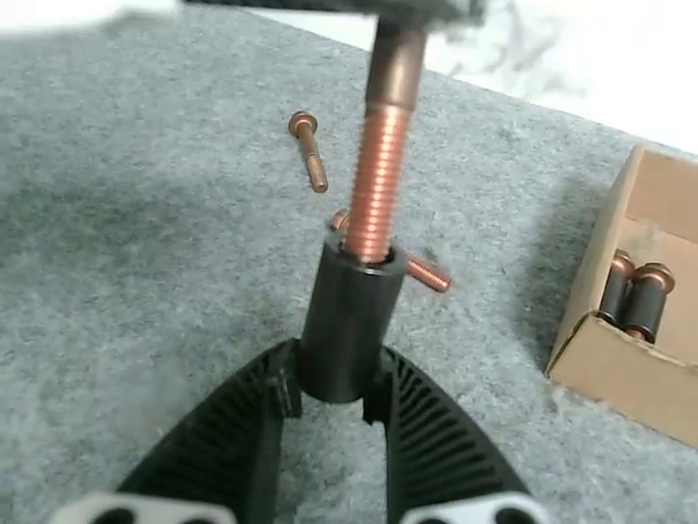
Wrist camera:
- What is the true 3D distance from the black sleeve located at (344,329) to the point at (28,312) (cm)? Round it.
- 19 centimetres
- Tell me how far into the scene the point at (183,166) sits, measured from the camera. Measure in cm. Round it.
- 31 centimetres
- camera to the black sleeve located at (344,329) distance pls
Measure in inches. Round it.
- 4 inches
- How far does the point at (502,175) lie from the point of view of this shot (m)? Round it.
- 0.35 metres
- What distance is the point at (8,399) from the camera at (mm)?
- 194 millimetres
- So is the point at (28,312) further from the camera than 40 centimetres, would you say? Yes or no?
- No
